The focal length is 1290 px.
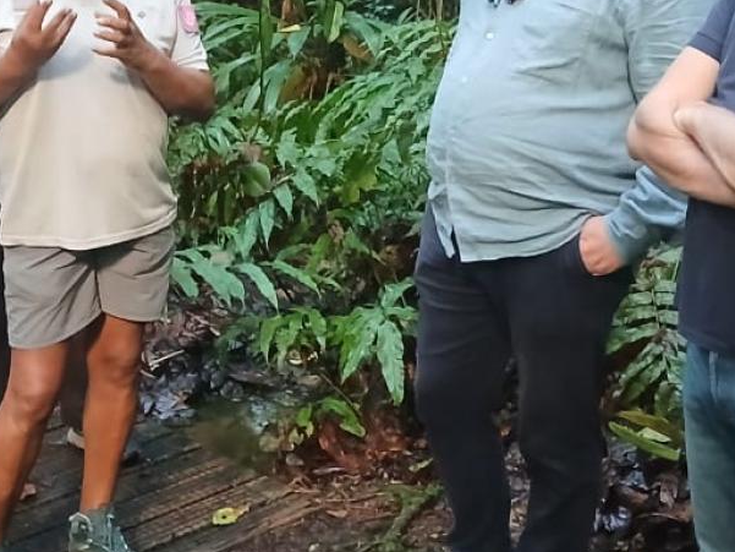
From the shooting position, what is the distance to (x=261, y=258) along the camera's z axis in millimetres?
4985

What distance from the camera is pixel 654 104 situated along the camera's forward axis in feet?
7.13

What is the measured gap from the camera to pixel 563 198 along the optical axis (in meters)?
2.65

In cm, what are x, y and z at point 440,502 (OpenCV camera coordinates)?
(21, 67, 393)

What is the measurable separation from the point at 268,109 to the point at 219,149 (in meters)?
0.37

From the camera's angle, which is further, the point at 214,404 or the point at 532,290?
the point at 214,404

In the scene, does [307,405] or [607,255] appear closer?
[607,255]

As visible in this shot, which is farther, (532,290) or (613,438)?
(613,438)

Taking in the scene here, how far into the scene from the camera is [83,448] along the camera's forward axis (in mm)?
3983

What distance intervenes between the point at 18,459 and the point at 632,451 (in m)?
1.86

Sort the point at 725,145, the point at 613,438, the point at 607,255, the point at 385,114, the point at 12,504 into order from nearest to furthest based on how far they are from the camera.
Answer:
the point at 725,145, the point at 607,255, the point at 12,504, the point at 613,438, the point at 385,114

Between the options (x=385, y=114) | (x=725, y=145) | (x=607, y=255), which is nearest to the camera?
(x=725, y=145)

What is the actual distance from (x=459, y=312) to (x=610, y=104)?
0.59m

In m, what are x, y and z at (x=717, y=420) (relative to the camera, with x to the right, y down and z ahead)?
(0.60, 0.24, 2.28)

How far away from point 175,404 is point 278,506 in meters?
0.82

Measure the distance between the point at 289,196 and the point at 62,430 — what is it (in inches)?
45.6

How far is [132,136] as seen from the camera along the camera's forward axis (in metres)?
3.03

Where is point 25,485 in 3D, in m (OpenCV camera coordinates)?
(-0.89, 0.54, 3.36)

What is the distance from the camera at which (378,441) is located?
4236mm

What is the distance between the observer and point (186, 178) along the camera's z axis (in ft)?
17.5

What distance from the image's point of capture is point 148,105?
3049mm

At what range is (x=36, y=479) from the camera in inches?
157

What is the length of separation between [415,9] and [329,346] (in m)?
1.98
